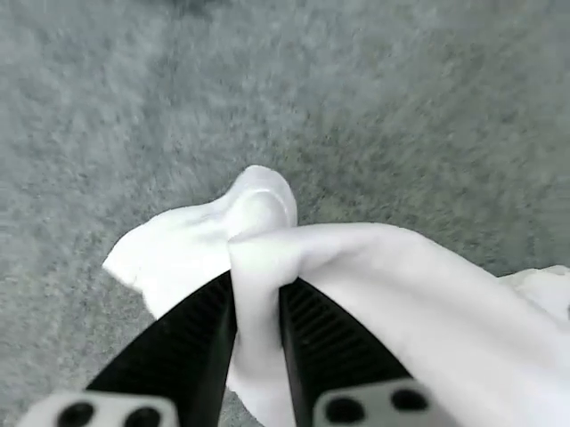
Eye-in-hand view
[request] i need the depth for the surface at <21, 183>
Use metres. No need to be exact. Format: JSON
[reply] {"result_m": 0.22}
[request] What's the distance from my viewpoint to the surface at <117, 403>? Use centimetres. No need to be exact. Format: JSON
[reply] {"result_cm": 7}
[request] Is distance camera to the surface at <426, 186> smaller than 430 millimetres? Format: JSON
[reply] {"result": true}
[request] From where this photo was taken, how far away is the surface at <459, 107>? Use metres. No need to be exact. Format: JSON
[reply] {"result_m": 0.23}
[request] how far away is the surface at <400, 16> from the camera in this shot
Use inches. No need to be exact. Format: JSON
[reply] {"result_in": 9}
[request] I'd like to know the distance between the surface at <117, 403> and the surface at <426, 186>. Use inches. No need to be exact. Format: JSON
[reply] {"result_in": 8}
